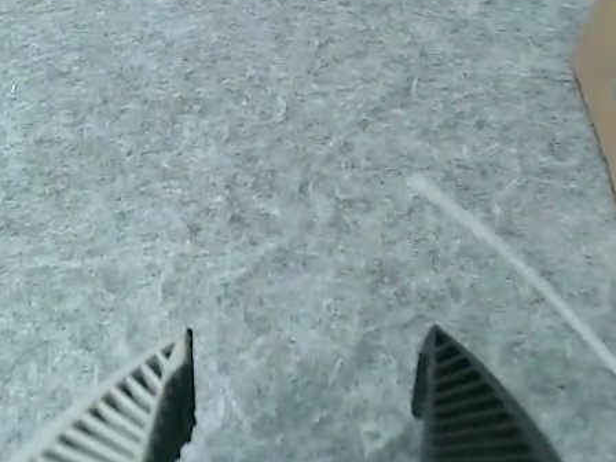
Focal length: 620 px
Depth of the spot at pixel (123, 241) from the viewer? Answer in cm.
Roughly 23.7 cm from the viewpoint.
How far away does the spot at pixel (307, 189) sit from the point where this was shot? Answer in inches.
I'd estimate 9.9 in.
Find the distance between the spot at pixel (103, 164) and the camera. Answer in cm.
Maybe 26.2 cm.
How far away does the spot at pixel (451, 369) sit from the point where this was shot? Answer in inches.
Approximately 4.7 in.
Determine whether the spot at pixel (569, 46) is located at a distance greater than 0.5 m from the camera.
no
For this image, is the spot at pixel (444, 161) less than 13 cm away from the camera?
no
